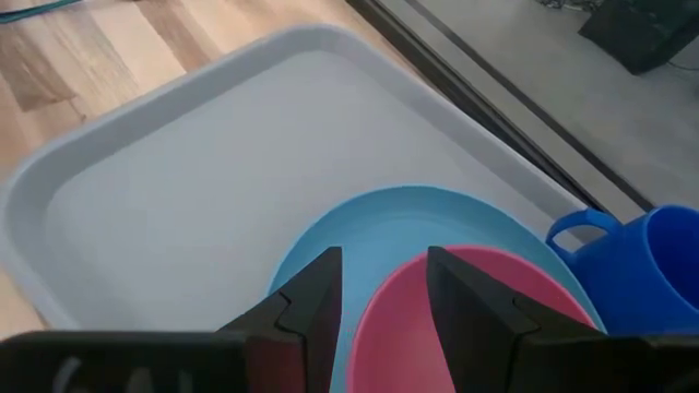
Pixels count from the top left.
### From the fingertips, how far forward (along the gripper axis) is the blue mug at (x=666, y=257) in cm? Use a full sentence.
Along the tool axis, the blue mug at (x=666, y=257) sits beyond the tool tip by 13.8 cm.

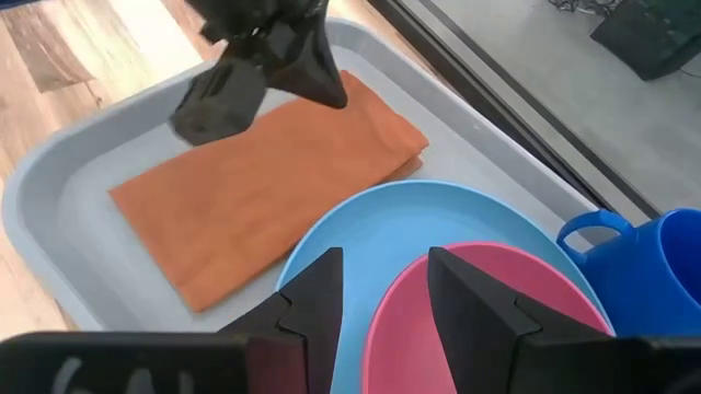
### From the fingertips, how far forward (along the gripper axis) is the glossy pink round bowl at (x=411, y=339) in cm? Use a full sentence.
Along the tool axis, the glossy pink round bowl at (x=411, y=339) sits beyond the tool tip by 8.2 cm.

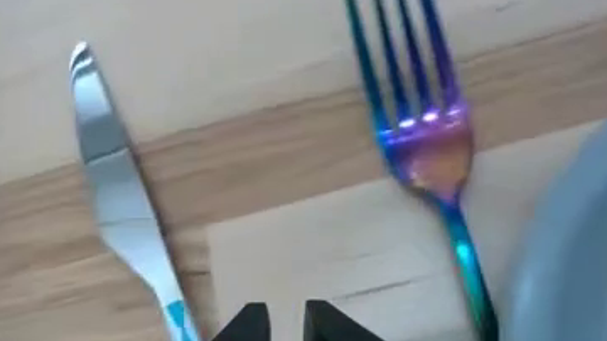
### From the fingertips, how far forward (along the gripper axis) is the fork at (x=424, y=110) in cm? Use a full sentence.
Along the tool axis, the fork at (x=424, y=110) sits beyond the tool tip by 6.2 cm.

